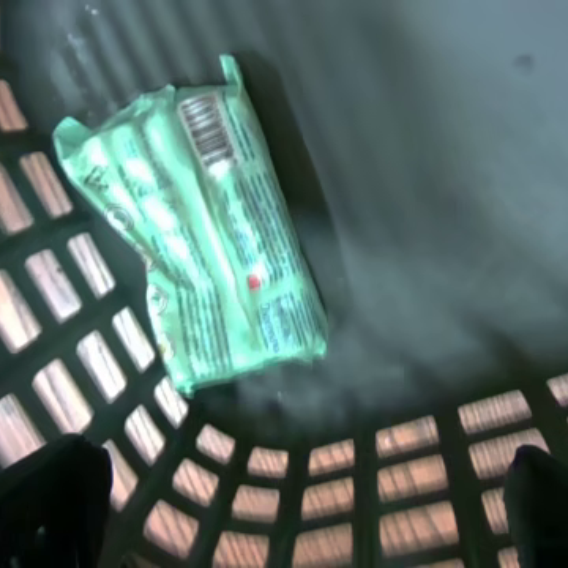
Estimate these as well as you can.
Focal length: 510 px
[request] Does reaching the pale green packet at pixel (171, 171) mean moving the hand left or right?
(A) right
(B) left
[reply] B
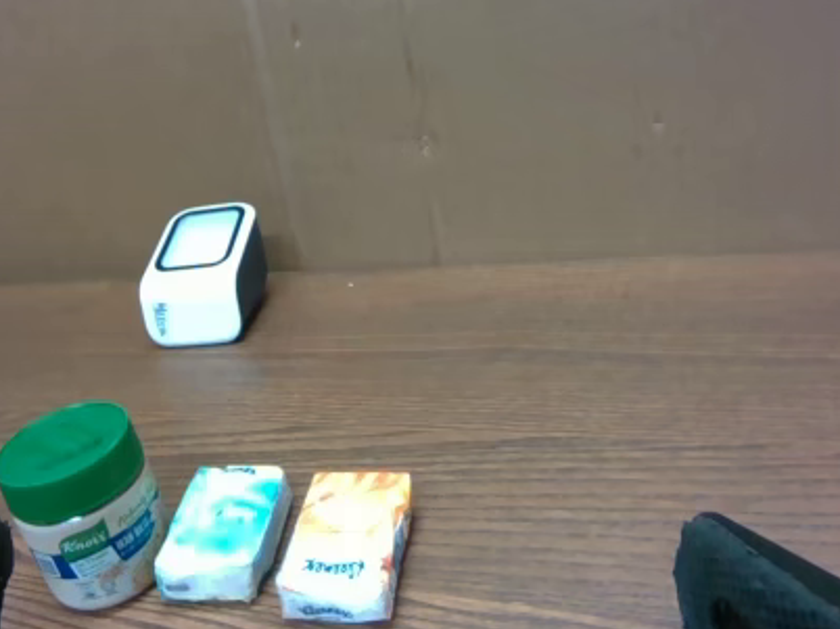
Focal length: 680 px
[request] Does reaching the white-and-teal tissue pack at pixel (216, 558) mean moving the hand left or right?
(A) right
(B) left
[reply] B
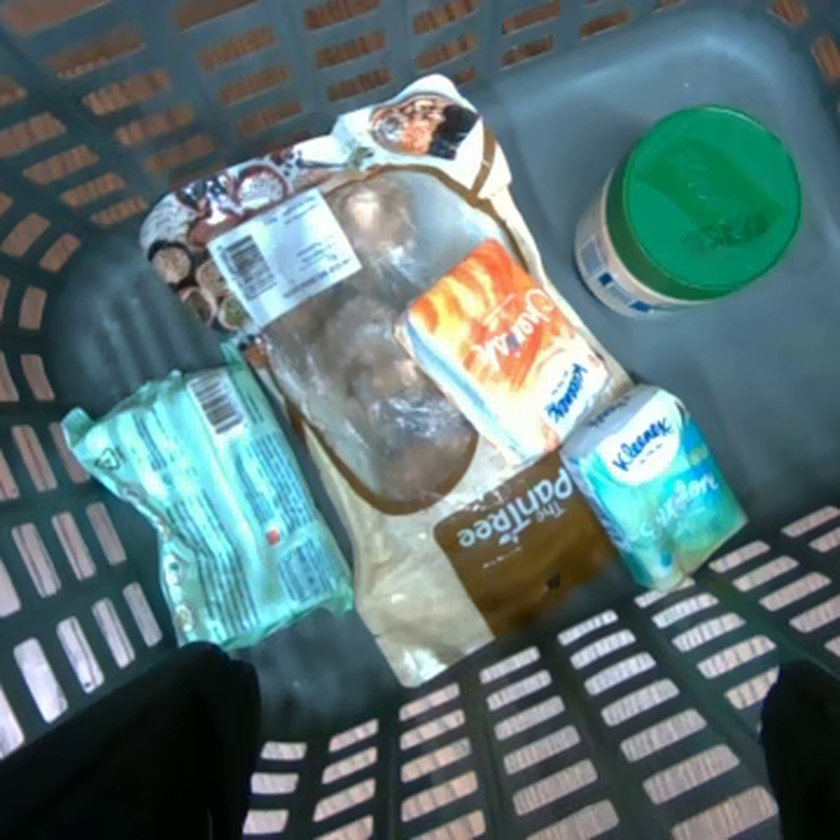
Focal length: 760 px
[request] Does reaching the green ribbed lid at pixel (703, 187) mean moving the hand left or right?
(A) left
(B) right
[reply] B
